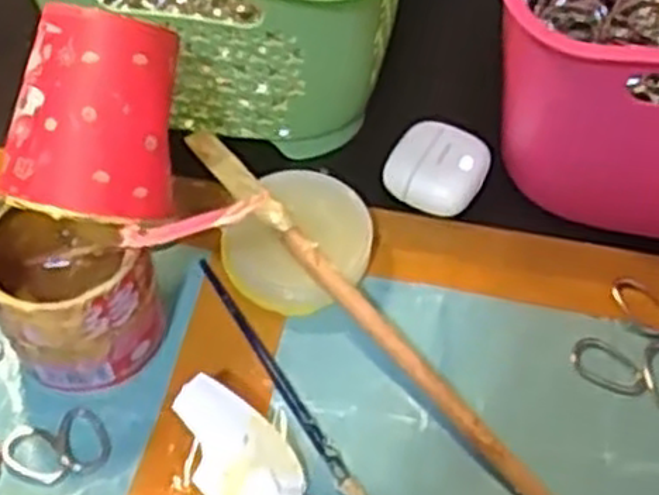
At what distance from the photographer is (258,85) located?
0.446m

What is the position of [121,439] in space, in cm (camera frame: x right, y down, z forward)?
(-8.7, 8.0, 40.9)

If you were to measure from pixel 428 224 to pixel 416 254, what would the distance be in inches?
0.66

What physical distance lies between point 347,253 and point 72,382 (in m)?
0.129

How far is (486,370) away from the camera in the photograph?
425 millimetres

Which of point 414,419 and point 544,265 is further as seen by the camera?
point 544,265

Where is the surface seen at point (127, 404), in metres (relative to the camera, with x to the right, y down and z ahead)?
(-0.086, 0.067, 0.419)

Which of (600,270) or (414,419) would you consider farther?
(600,270)

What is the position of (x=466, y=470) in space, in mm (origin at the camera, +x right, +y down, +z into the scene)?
(58, 94, 399)

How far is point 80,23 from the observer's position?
0.354 m

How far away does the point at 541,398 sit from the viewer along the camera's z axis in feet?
1.372

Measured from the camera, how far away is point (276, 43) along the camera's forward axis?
417mm

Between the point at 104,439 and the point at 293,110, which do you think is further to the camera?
the point at 293,110

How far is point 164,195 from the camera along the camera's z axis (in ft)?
1.234

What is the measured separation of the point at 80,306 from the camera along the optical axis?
1.210 ft

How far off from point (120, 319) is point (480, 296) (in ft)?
0.547

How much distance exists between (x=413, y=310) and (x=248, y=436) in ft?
0.330

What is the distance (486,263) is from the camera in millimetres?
460

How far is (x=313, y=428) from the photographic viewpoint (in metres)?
0.405

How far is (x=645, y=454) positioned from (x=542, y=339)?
0.068 metres

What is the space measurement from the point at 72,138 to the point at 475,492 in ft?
0.697
